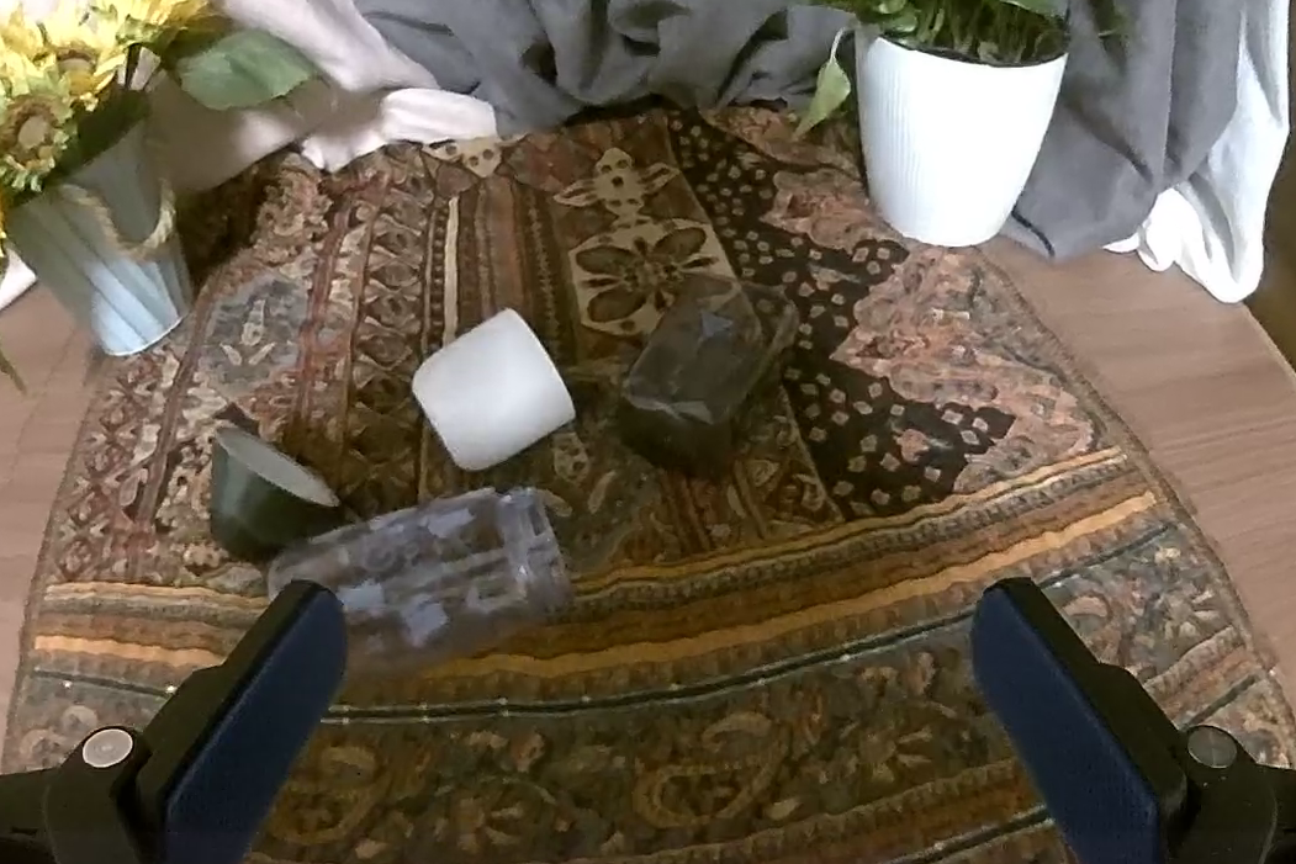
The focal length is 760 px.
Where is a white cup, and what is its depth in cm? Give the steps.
Position in the image: (493, 406)
Endpoints: (432, 429), (551, 357)
Size in the image = √((551 − 432)² + (429 − 357)²) = 139 px
Real size ≈ 6.8 cm
Depth = focal length × real size ÷ size in the image = 760 × 6.8 ÷ 139 = 37.2 cm
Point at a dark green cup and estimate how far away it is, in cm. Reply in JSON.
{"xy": [259, 492], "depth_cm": 32.5}
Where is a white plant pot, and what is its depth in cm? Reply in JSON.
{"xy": [956, 138], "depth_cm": 42.4}
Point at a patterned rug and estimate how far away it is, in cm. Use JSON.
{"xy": [648, 754], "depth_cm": 28.4}
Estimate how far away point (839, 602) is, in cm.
32.7
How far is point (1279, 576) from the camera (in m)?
0.29
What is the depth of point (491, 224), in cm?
55.1
